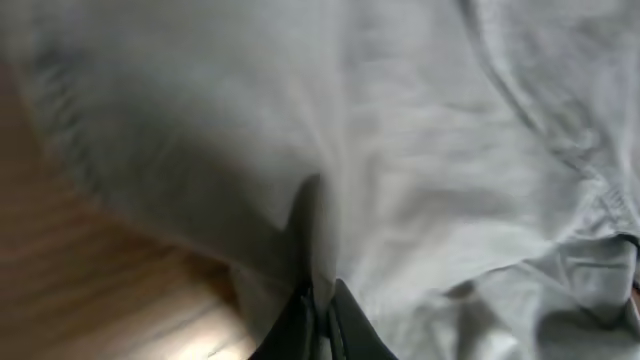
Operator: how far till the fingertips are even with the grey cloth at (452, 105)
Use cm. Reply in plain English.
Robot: 11.3 centimetres or so.
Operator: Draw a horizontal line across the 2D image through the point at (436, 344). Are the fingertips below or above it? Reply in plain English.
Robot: In the 2D image, the fingertips are above the point at (436, 344).
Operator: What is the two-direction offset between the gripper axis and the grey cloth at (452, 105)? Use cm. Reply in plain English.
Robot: It's 7.4 centimetres right and 2.9 centimetres up.
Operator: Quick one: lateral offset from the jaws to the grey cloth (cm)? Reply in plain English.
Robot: Around 7.4 centimetres right.
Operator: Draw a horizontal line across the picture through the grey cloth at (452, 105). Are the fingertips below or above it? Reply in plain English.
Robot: The fingertips appear below the grey cloth at (452, 105) in the picture.
